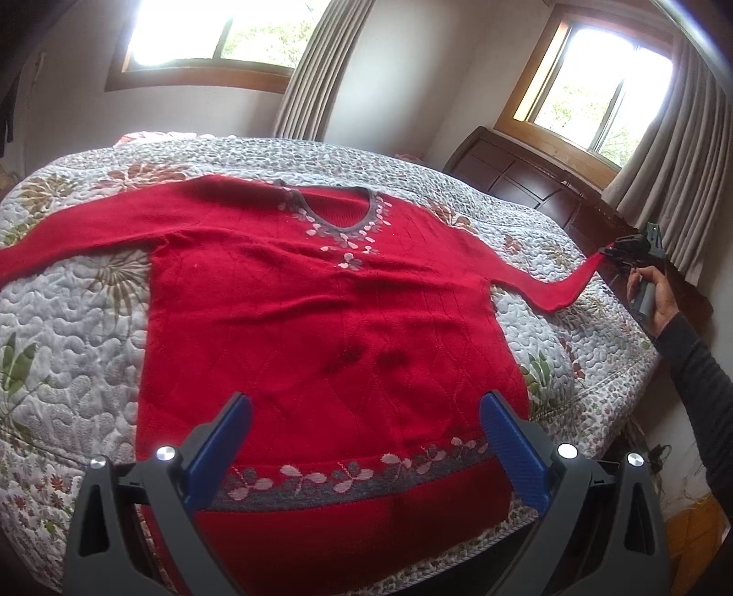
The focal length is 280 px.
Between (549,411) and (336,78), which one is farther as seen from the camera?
(336,78)

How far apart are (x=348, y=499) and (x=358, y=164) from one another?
0.601 meters

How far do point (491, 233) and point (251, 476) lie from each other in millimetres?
693

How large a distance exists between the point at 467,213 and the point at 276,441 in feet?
2.137

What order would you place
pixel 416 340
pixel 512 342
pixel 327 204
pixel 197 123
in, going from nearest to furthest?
pixel 416 340
pixel 512 342
pixel 327 204
pixel 197 123

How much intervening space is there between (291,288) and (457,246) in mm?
339

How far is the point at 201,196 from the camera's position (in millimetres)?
326

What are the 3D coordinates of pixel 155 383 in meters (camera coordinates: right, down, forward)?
(-0.166, 0.056, 0.171)

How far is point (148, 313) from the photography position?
0.202m

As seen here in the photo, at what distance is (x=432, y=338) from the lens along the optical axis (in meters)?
0.297

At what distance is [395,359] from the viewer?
0.877ft

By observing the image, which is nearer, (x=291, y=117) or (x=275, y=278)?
(x=275, y=278)

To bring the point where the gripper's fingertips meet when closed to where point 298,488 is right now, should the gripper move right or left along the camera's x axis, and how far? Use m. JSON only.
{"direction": "left", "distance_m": 0.048}

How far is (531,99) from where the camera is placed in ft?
4.096

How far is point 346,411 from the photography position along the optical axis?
223mm

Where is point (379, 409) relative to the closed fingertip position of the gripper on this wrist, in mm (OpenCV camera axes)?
(11, 49, 102)

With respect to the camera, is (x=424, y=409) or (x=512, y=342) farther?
(x=512, y=342)

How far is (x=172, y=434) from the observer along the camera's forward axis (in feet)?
0.506

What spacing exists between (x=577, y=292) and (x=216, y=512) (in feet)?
2.212

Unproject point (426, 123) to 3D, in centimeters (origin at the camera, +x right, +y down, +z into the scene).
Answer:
(51.0, -158.9, 194.7)

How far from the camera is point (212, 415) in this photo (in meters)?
0.176

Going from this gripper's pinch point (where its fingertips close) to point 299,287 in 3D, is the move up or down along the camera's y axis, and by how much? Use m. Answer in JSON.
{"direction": "up", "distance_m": 0.060}

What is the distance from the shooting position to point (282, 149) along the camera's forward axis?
504 millimetres

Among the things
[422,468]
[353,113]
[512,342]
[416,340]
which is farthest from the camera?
[353,113]

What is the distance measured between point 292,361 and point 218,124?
6.661ft

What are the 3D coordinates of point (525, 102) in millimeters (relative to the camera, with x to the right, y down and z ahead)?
(1074, -1420, 1269)

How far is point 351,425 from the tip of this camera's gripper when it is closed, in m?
0.104
